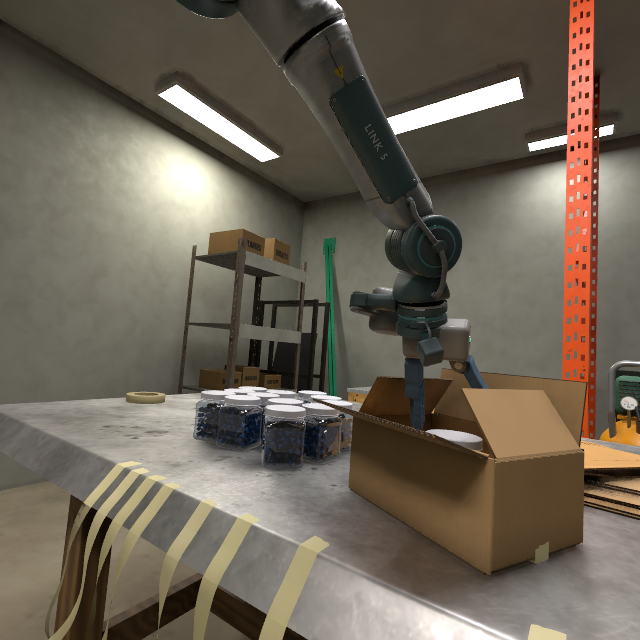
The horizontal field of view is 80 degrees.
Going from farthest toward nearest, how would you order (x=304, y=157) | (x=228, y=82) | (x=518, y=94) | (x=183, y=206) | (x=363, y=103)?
(x=304, y=157) → (x=183, y=206) → (x=228, y=82) → (x=518, y=94) → (x=363, y=103)

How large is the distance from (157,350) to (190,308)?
52.3cm

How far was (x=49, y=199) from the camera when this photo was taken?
9.052ft

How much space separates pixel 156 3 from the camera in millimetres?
2313

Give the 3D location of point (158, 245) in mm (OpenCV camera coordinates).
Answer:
(-1464, -676, 3464)

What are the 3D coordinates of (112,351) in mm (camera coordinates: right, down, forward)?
(-1705, 259, 3140)

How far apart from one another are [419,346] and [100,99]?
3656mm

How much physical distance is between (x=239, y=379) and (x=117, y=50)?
2608 mm

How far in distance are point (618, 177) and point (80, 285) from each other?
4511 millimetres

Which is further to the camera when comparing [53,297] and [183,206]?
[183,206]

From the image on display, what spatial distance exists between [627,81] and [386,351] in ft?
9.698

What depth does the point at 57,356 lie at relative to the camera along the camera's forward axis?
9.231 feet

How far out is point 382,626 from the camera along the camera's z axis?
0.328m

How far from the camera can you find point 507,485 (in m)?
0.389

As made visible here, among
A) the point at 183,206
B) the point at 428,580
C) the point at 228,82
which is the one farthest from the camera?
the point at 183,206

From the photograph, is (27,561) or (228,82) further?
(228,82)

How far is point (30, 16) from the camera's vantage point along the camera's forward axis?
2.477 metres

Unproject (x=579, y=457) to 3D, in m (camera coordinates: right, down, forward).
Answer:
(0.309, 0.164, 0.455)

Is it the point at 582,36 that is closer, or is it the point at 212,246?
the point at 582,36

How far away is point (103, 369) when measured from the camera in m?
3.083

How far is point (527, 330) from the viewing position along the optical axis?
353.7cm

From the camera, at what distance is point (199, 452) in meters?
0.727

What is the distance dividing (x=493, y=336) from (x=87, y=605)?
3.581m
